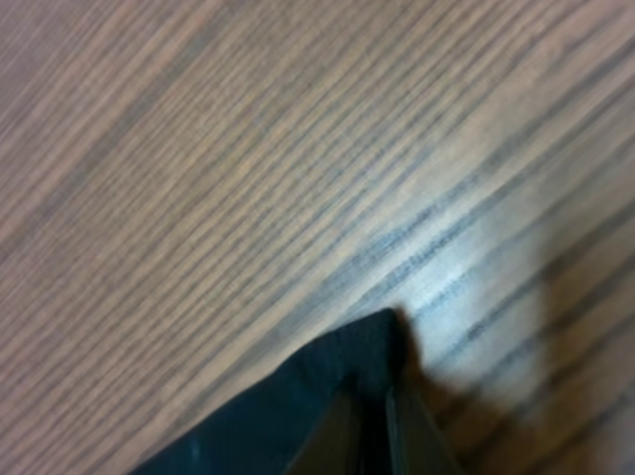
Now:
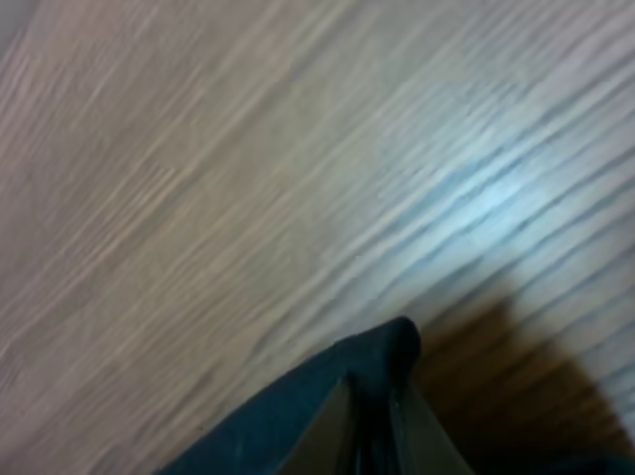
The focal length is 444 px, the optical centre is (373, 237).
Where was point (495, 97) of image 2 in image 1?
[414, 134]
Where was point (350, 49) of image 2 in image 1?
[208, 79]
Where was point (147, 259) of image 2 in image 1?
out of view
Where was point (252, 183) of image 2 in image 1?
[68, 276]
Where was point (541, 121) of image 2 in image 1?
[486, 167]
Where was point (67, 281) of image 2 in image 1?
out of view
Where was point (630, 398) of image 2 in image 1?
out of view
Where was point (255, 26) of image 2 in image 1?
[83, 56]
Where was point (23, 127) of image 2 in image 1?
out of view
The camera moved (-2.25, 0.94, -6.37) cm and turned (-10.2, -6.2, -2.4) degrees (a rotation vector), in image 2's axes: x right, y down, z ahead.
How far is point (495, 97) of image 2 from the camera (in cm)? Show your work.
In image 1: (414, 134)
Lens distortion: small
With the camera's turn undone = (414, 134) rotated by (10.2, 6.2, 2.4) degrees = (474, 47)
Shift in y = 47 - 97 = -50 px
Pixels from centre = 47 - 237 = -190 px
Depth = (focal length · move down - pixels from centre · move ahead) / shift = (444 · 0.94 - (-190) · (-6.37)) / (-50) = (417.36 - 1210.3) / (-50) = -792.94 / (-50) = 15.9 cm
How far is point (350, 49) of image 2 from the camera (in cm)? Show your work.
In image 1: (208, 79)
Lens distortion: small
With the camera's turn undone = (208, 79) rotated by (10.2, 6.2, 2.4) degrees = (258, -16)
Shift in x = 258 - 350 = -92 px
Pixels from centre = 258 - 373 = -115 px
Depth = (focal length · move right - pixels from centre · move ahead) / shift = (444 · (-2.25) - (-115) · (-6.37)) / (-92) = (-999 - 732.55) / (-92) = -1731.55 / (-92) = 18.8 cm
